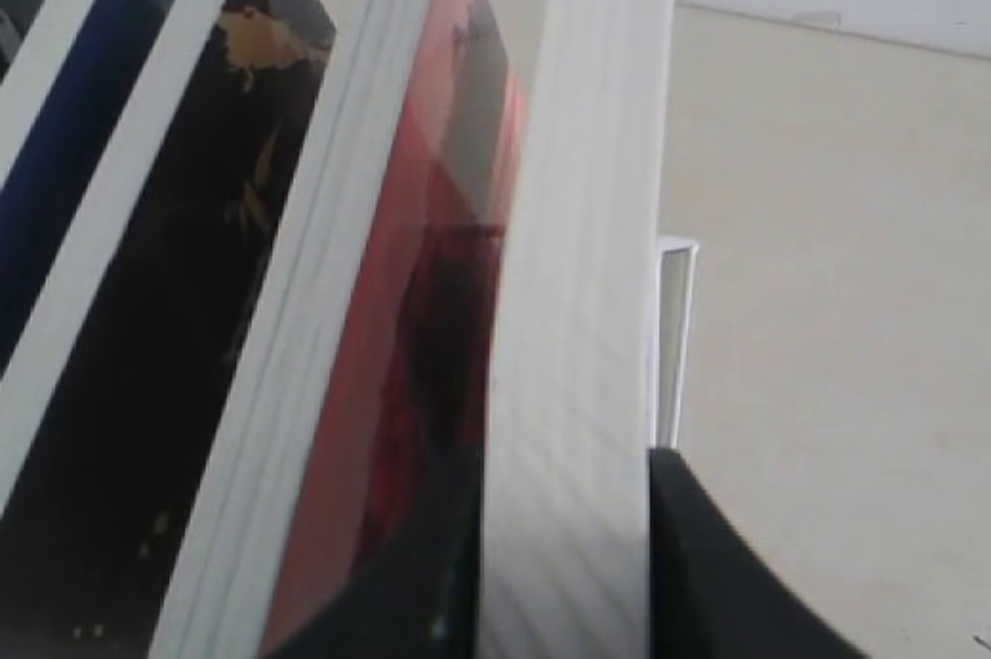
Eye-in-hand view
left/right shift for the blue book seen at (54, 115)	96 millimeters to the left.
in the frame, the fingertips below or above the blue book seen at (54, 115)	Below.
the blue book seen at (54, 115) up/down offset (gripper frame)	36 millimeters up.
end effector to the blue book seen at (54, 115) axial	79 millimeters.
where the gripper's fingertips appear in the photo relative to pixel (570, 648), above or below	Above.
